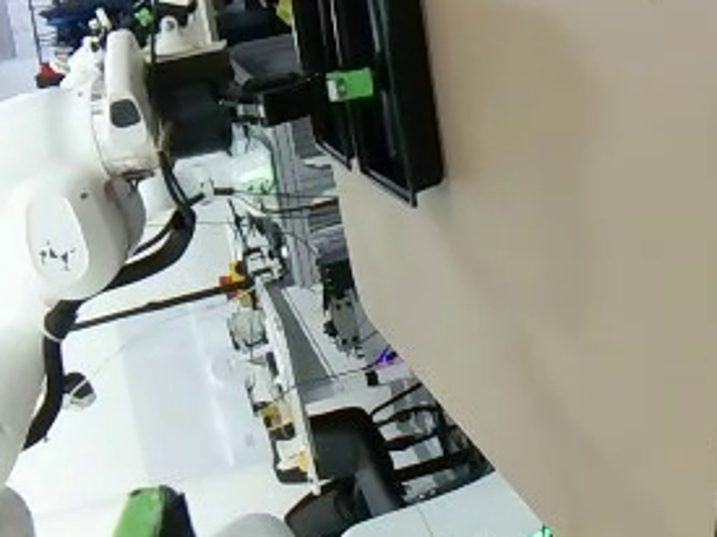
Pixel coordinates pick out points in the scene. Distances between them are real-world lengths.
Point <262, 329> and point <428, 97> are 2278 millimetres apart.
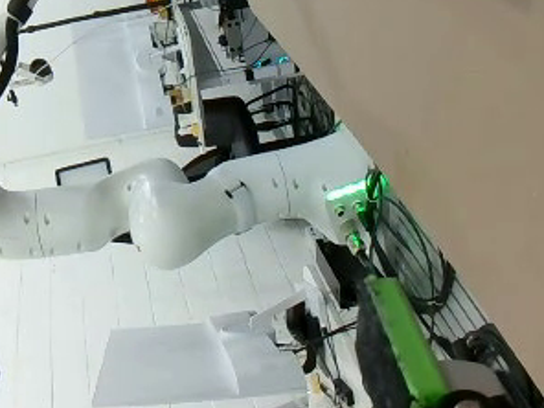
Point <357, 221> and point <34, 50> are 2441 millimetres apart.
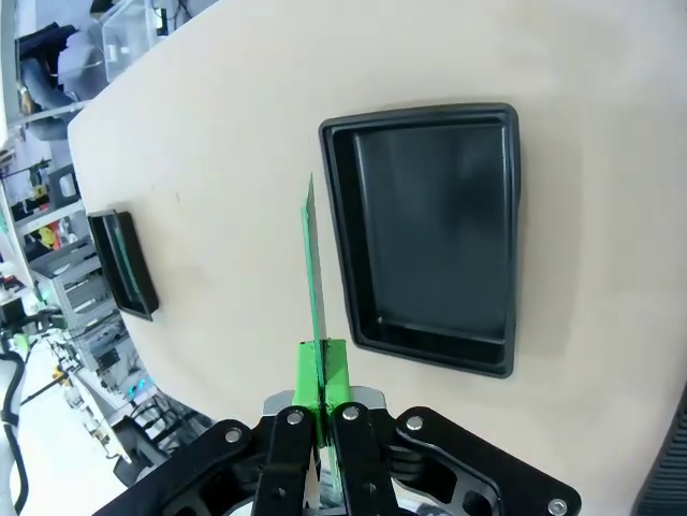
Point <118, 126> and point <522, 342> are 564 millimetres apart.
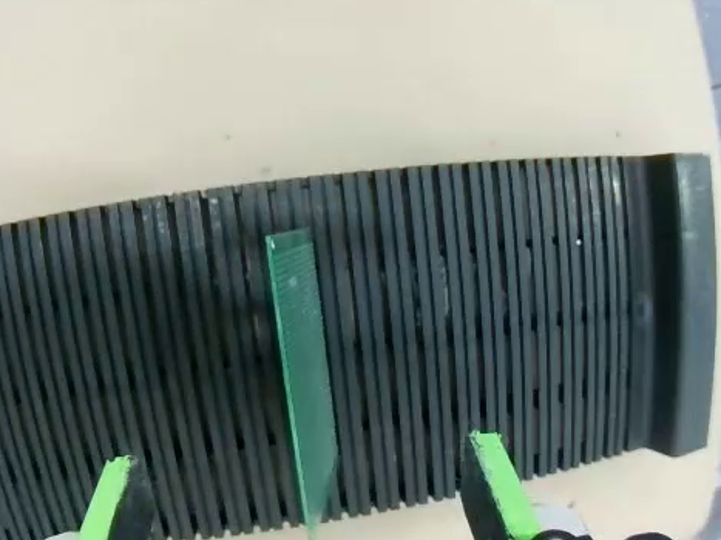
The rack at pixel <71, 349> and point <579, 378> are 265 millimetres apart.
